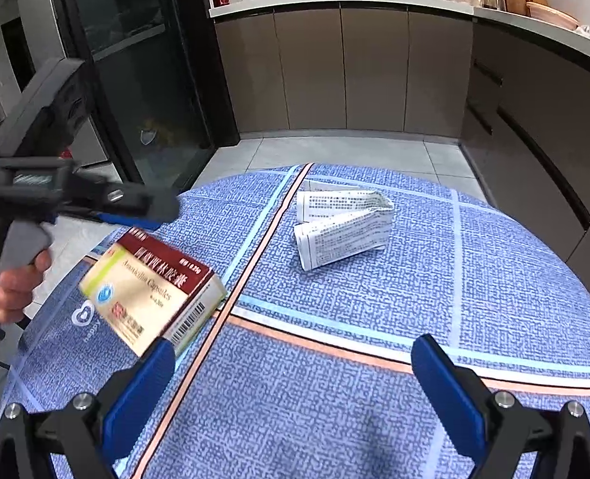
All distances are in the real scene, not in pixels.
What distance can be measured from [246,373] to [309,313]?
0.058 metres

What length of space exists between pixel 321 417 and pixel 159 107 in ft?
4.362

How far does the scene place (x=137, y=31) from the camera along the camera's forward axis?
0.845 metres

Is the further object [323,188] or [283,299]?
[323,188]

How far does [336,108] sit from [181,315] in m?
1.463

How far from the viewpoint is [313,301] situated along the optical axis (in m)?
0.199

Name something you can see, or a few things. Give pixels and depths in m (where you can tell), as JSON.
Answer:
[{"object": "black glass fridge", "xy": [126, 57]}, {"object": "folded printed leaflet", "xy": [343, 226], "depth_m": 0.193}]

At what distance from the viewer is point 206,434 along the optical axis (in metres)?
0.140

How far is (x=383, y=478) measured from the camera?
4.43 inches

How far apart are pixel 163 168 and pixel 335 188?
1.126m

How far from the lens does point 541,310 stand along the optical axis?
0.161m

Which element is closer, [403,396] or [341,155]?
[403,396]

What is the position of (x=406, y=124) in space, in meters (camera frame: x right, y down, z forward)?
(0.582, -0.612, 1.390)

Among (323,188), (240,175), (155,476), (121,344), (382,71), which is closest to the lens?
(155,476)

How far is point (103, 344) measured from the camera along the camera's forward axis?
0.187 meters

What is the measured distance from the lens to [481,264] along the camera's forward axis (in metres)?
0.200

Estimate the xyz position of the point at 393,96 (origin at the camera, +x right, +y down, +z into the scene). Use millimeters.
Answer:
(490, -723, 1294)

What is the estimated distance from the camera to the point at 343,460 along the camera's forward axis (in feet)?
0.406
